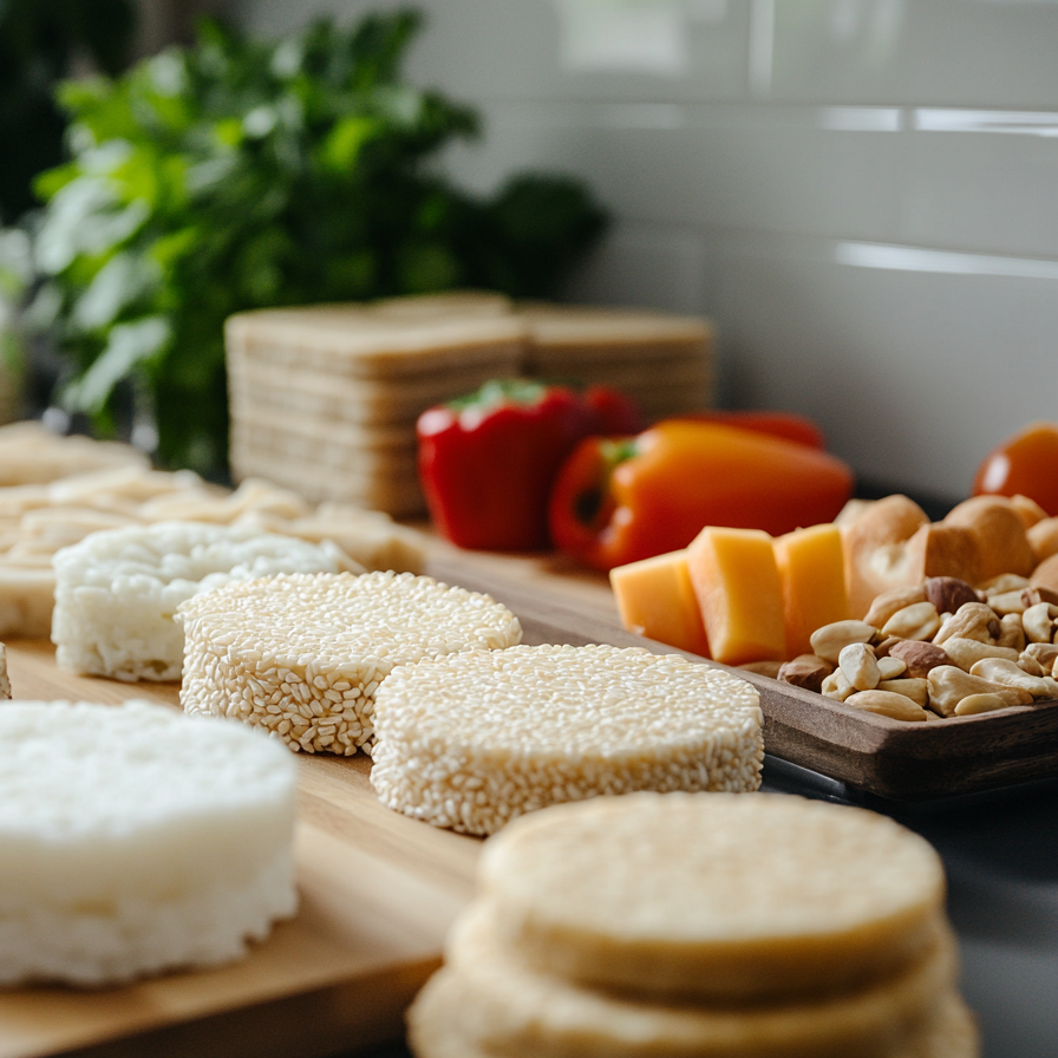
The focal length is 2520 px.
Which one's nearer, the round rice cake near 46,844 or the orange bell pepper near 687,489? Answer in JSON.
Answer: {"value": "round rice cake"}
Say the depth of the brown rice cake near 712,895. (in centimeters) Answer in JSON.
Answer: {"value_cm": 48}
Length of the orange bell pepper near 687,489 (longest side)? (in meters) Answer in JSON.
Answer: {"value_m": 0.09}
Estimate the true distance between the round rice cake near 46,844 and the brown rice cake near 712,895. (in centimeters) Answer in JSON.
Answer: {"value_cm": 13}
